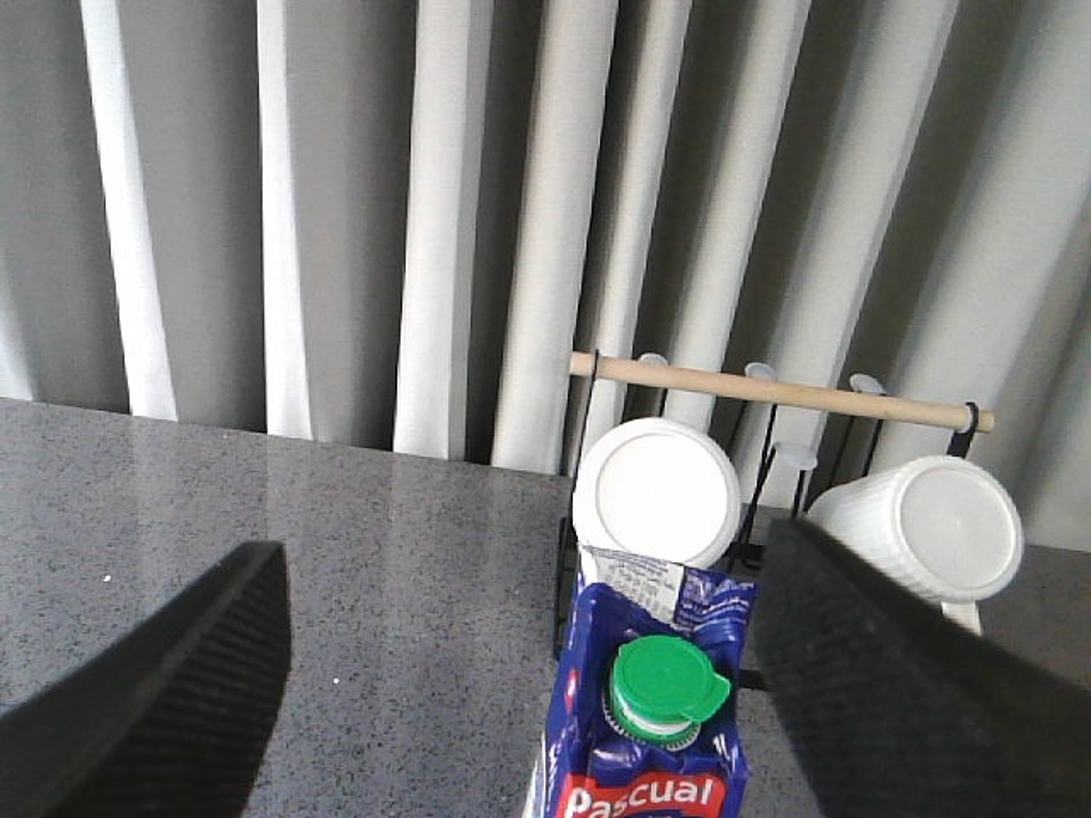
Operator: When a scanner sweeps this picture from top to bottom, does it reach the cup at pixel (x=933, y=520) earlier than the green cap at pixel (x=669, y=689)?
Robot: yes
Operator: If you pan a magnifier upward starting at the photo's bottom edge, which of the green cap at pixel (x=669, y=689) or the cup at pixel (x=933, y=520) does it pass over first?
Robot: the green cap
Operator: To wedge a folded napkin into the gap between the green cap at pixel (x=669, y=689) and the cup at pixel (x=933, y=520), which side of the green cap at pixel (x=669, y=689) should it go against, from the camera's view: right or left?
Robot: right
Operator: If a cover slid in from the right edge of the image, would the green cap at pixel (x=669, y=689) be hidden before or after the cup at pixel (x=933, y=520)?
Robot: after
